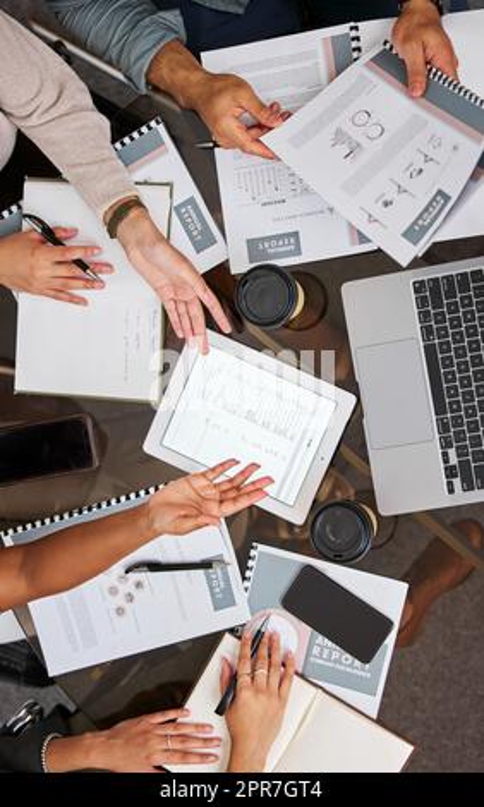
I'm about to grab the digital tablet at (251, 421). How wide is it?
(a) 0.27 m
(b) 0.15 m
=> b
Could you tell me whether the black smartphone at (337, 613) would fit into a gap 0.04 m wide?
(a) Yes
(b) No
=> b
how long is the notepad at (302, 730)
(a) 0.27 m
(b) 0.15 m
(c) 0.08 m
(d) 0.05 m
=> a
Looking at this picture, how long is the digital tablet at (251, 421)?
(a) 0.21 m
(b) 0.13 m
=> a
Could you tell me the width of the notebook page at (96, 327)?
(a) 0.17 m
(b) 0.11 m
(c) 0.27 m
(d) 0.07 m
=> a
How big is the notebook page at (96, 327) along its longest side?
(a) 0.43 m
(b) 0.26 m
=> b
